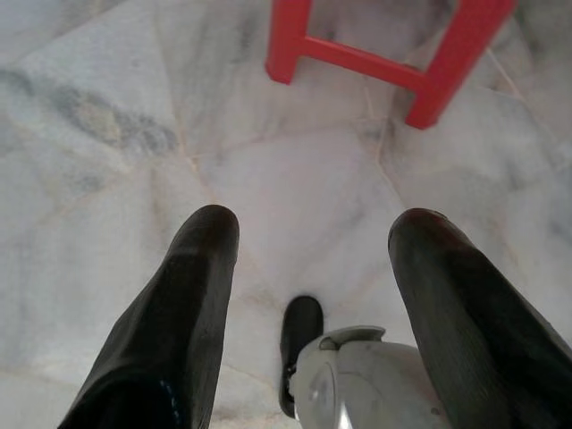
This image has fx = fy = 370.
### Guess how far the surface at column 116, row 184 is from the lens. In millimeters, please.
Estimated at 654 mm.

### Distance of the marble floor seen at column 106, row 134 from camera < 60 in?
yes

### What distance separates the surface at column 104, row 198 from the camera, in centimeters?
Depth: 65.0 cm.

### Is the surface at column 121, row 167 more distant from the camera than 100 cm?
no

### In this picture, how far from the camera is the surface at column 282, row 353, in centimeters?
Its depth is about 59.5 cm.

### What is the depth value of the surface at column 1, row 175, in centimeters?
65.7 cm.

